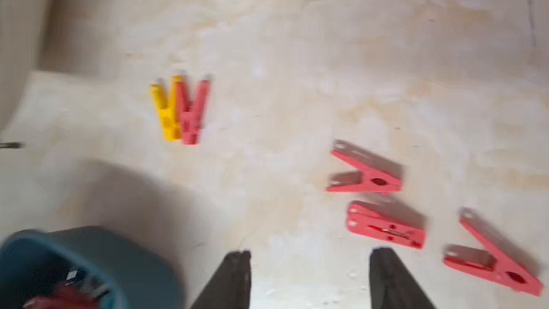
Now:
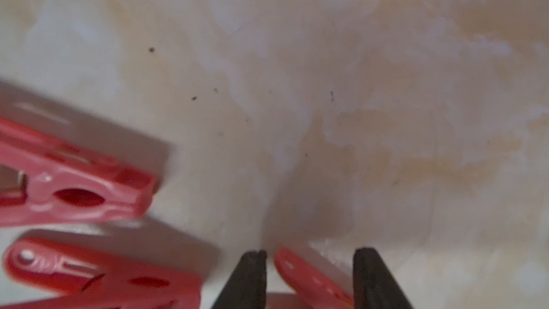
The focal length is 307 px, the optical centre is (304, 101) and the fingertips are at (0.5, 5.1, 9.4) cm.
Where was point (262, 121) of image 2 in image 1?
[444, 155]
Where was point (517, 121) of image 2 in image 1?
out of view
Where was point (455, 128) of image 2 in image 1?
out of view
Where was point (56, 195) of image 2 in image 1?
[371, 180]
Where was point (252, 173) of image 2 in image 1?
[442, 180]
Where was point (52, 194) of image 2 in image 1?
[370, 180]
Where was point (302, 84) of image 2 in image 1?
[463, 138]
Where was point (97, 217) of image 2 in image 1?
[384, 189]
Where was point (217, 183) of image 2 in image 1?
[426, 184]
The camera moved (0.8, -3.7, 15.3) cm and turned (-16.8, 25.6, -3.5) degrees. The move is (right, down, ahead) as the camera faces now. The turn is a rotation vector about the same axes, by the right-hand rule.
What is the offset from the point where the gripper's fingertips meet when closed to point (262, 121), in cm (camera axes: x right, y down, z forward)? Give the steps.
In image 1: (444, 155)
Lens distortion: small, but non-square pixels can throw off triangulation
Estimated depth ≈ 10.0 cm
Right of the camera = (x − centre x) × depth / focal length = (262 − 304) × 10.0 / 307 = -1.4 cm
Down from the camera = (y − centre y) × depth / focal length = (121 − 101) × 10.0 / 307 = 0.7 cm
Offset = (right, down, depth) − fingertips = (-1.4, 0.7, 10.0) − (0.5, 5.1, 9.4) = (-1.9, -4.4, 0.6) cm
Is that point where the fingertips would close? no
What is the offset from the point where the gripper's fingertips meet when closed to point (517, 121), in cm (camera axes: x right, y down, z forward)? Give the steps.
In image 1: out of view, so can't triangulate
Estimated depth ≈ 11.7 cm
Right of the camera = (x − centre x) × depth / focal length = (517 − 304) × 11.7 / 307 = 8.1 cm
Down from the camera = (y − centre y) × depth / focal length = (121 − 101) × 11.7 / 307 = 0.8 cm
Offset = (right, down, depth) − fingertips = (8.1, 0.8, 11.7) − (0.5, 5.1, 9.4) = (7.6, -4.3, 2.3) cm
Is that point where the fingertips would close? no
